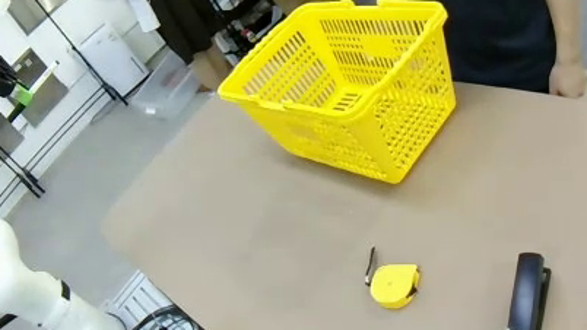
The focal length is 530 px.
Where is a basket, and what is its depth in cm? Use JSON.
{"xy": [346, 82], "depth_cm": 103.8}
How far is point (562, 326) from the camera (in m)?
0.550
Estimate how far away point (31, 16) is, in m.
3.879
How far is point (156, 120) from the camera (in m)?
3.773
